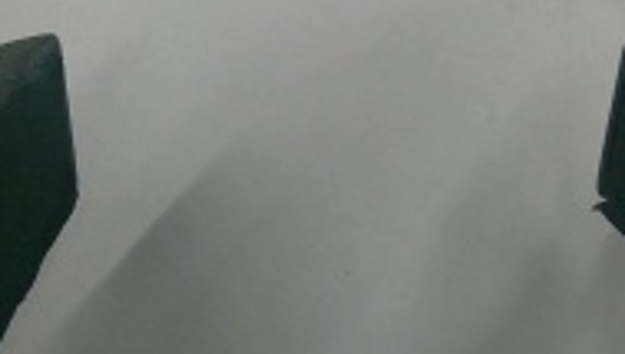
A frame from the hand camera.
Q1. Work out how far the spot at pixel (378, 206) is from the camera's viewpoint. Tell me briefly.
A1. Depth: 0.12 m.

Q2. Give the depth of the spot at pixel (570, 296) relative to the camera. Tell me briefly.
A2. Around 0.11 m.

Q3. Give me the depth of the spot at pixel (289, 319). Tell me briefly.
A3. It's about 0.11 m away.

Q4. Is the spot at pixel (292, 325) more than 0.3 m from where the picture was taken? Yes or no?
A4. no

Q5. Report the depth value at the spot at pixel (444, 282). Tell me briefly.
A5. It's about 0.11 m away.

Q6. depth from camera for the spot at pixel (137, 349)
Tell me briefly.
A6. It's about 0.11 m away.

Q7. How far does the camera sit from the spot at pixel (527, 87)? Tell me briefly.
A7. The depth is 0.12 m.

